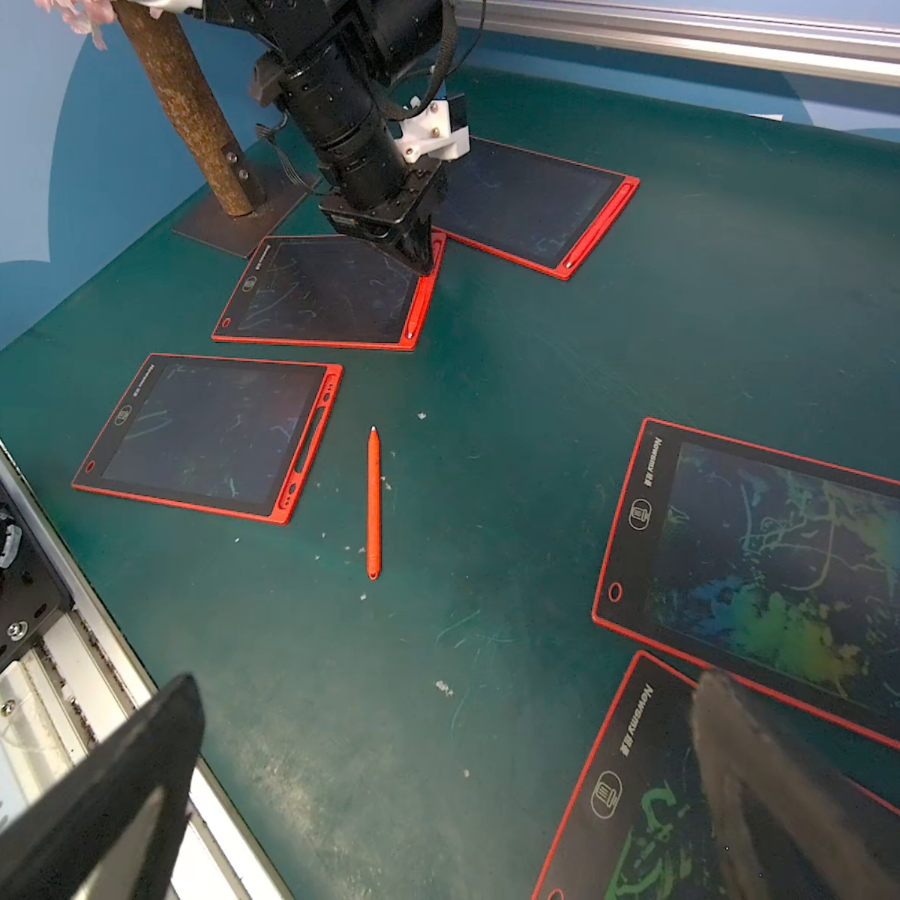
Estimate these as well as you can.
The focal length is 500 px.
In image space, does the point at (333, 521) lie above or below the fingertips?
above
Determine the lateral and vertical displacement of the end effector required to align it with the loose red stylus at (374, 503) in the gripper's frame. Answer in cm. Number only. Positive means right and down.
(-5.0, 13.6)
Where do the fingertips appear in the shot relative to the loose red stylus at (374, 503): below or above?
below
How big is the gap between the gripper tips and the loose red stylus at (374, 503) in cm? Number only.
29.4
